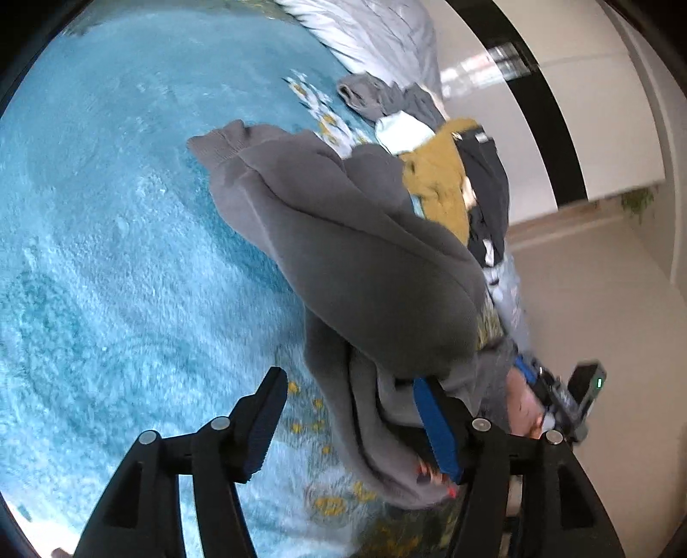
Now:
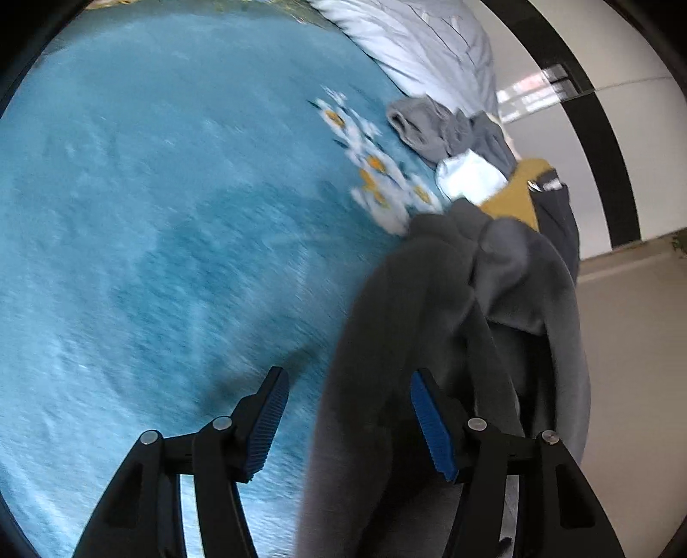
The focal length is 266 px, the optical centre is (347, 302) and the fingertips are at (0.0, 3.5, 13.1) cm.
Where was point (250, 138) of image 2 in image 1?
[250, 97]
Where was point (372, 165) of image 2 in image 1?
[326, 120]
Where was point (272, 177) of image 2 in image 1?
[267, 119]
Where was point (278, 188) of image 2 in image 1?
[272, 125]
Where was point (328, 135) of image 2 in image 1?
[296, 99]
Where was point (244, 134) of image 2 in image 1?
[246, 94]
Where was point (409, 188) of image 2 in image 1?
[353, 136]
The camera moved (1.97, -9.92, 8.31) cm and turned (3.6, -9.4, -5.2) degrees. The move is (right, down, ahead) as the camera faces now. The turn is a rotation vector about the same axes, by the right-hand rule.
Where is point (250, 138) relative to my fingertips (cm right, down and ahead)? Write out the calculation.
Match in image 1: (250, 97)
Lens distortion: too large to triangulate
Depth ≈ 15.0 cm
Right of the camera ≈ -6.8 cm
Down from the camera ≈ -11.4 cm
From the fingertips = (right, down, depth) - fingertips = (-6.8, -11.4, 15.0) - (0.0, 3.5, 13.1) = (-6.8, -14.9, 1.9) cm
Between the fingers? no
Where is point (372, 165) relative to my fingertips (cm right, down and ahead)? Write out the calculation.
Match in image 1: (326, 120)
Lens distortion: too large to triangulate
Depth ≈ 24.2 cm
Right of the camera ≈ 2.6 cm
Down from the camera ≈ -13.9 cm
From the fingertips = (right, down, depth) - fingertips = (2.6, -13.9, 24.2) - (0.0, 3.5, 13.1) = (2.6, -17.4, 11.1) cm
Between the fingers? no
